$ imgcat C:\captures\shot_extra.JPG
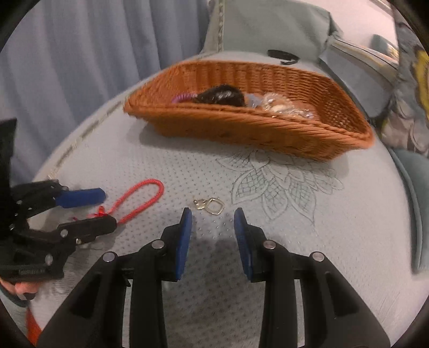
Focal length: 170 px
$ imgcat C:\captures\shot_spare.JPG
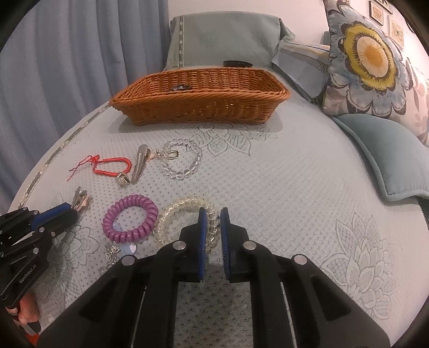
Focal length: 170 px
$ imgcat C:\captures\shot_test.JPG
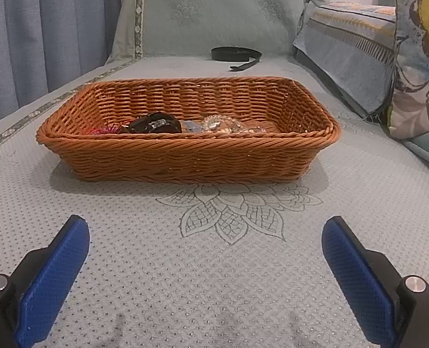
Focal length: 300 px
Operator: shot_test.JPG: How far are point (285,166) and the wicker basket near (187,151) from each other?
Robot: 9.4 cm
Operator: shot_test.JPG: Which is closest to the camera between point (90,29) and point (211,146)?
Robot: point (211,146)
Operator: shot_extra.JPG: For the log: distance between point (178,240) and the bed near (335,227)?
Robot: 14.1 cm
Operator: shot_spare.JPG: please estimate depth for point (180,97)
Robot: 20.0 cm
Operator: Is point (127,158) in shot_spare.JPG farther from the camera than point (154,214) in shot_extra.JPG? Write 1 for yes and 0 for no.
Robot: 1
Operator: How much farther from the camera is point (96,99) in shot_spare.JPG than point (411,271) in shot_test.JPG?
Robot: 35.9 cm
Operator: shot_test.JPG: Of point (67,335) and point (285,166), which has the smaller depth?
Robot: point (67,335)
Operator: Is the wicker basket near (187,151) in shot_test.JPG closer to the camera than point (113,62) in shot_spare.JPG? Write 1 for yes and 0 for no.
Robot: 1
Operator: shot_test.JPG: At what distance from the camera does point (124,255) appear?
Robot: 21.3 cm
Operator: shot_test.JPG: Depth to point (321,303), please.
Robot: 17.7 cm
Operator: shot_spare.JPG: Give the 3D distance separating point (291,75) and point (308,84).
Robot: 20.4 cm
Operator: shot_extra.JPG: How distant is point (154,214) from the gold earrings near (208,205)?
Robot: 5.1 cm
